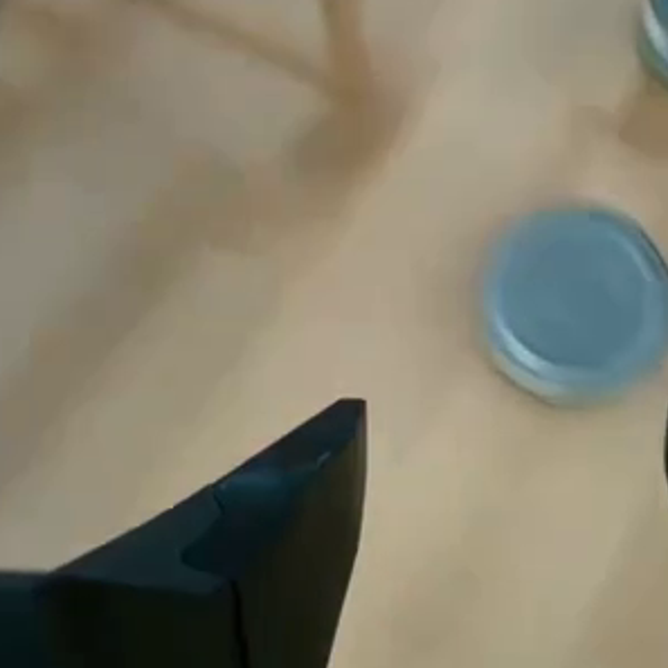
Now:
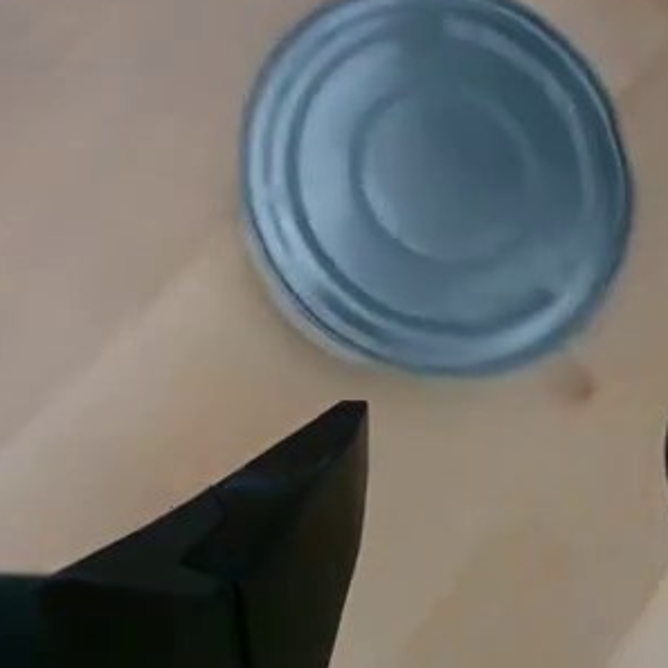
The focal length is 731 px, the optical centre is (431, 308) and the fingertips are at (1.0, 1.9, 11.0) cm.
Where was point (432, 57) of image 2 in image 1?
[559, 242]
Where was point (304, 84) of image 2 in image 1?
[502, 277]
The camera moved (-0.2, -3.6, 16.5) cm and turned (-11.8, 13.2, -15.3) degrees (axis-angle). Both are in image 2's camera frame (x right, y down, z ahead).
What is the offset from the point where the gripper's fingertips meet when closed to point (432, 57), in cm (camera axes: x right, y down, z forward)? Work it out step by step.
Match in image 1: (559, 242)
Lens distortion: small
With the camera's turn undone = (559, 242) rotated by (11.8, -13.2, 15.3) degrees = (426, 104)
Shift in y = 104 − 57 = 47 px
Pixels from centre = 104 − 308 = -204 px
Depth = (focal length × move down − pixels from centre × move ahead) / shift = (731 × (-3.6) − (-204) × 16.5) / 47 = (-2631.6 − (-3366)) / 47 = 734.4 / 47 = 15.6 cm
Right of the camera = (x − centre x) × depth / focal length = (432 − 431) × 15.6 / 731 = 0.0 cm
Down from the camera = (y − centre y) × depth / focal length = (57 − 308) × 15.6 / 731 = -5.4 cm
Offset = (right, down, depth) − fingertips = (0.0, -5.4, 15.6) − (1.0, 1.9, 11.0) = (-1.0, -7.3, 4.6) cm
Between the fingers? no
